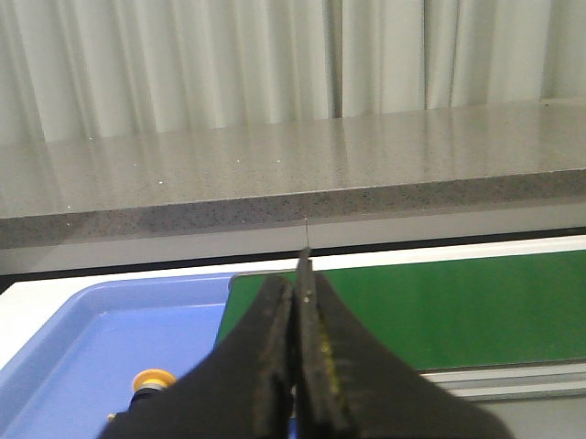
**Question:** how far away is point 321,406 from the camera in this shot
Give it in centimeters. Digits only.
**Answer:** 6.8

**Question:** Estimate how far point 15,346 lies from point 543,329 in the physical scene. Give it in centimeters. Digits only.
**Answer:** 50.4

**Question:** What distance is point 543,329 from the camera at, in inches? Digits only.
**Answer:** 12.7

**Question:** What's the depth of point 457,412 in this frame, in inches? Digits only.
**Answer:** 2.4

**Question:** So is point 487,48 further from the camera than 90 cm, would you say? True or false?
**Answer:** true

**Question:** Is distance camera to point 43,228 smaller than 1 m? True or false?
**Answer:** true

